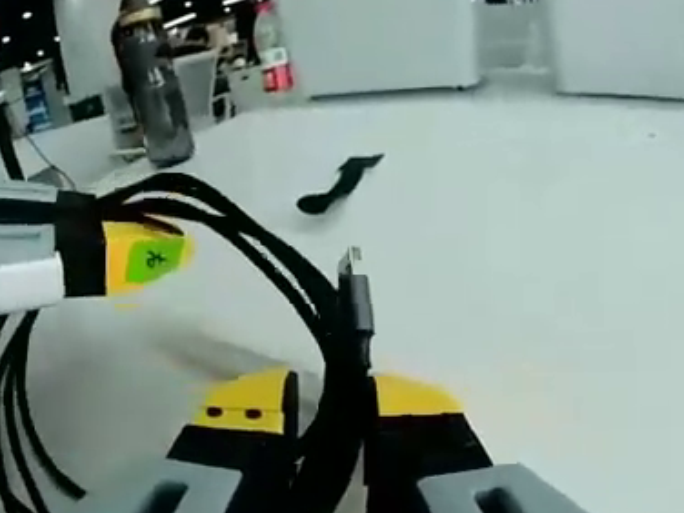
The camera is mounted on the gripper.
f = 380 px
Q: in the picture how much farther away point (299, 24) is than point (461, 10)
A: The front-to-back separation from point (461, 10) back to point (299, 24) is 0.131 meters.
Q: does the camera sit more than 0.3 meters from point (120, 384)
A: no
Q: Answer this for the image: point (490, 419) closer to the camera than point (155, 66)?
A: yes
